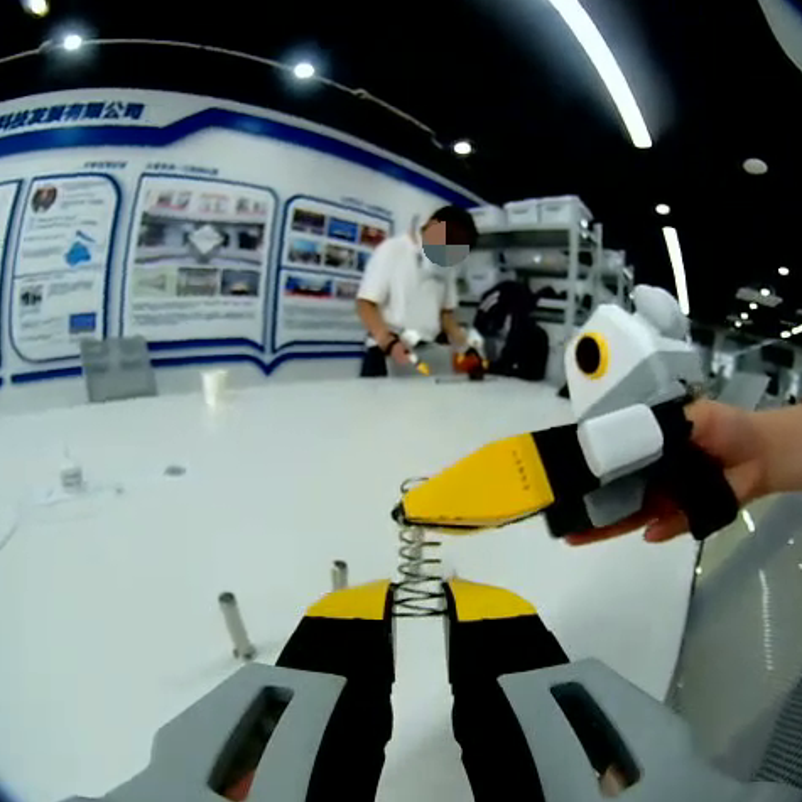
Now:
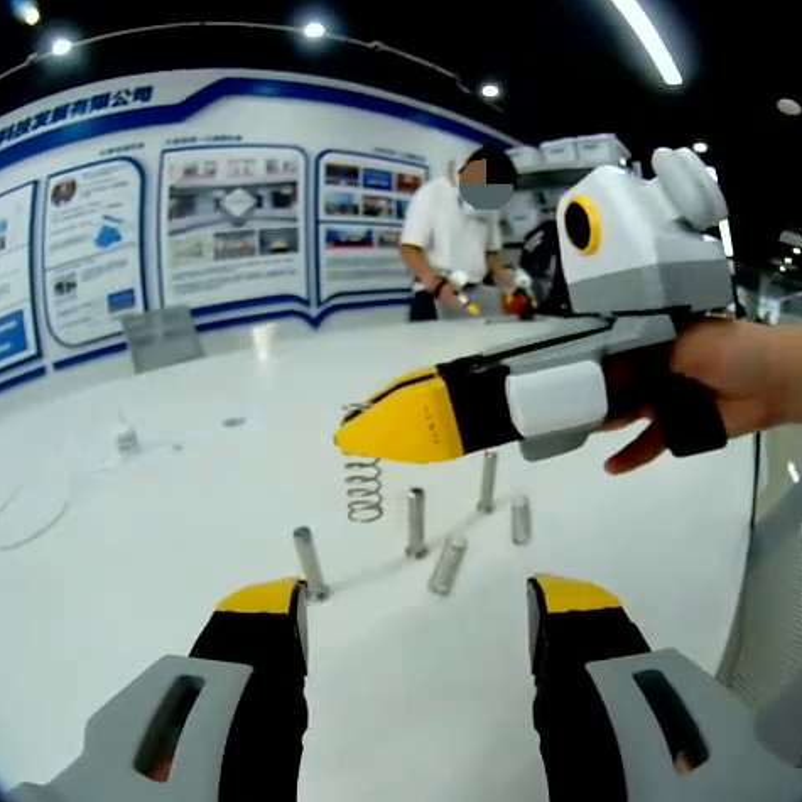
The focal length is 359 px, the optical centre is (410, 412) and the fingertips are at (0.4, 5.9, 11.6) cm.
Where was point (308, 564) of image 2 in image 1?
[233, 626]
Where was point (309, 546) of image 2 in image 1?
[234, 610]
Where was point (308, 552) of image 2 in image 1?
[232, 616]
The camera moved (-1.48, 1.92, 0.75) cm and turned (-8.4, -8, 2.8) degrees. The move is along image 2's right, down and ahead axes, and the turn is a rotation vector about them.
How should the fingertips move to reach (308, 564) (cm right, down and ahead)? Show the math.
In image 1: (233, 626)
Lens distortion: too large to triangulate
Depth ≈ 20.0 cm
Right of the camera ≈ -6.3 cm
Down from the camera ≈ 9.4 cm
From the fingertips = (right, down, depth) - fingertips = (-6.3, 9.4, 20.0) - (0.4, 5.9, 11.6) = (-6.7, 3.5, 8.4) cm
Between the fingers? no
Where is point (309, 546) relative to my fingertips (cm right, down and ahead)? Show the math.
In image 1: (234, 610)
Lens distortion: too large to triangulate
Depth ≈ 19.7 cm
Right of the camera ≈ -6.0 cm
Down from the camera ≈ 8.0 cm
From the fingertips = (right, down, depth) - fingertips = (-6.0, 8.0, 19.7) - (0.4, 5.9, 11.6) = (-6.4, 2.1, 8.1) cm
Between the fingers? no
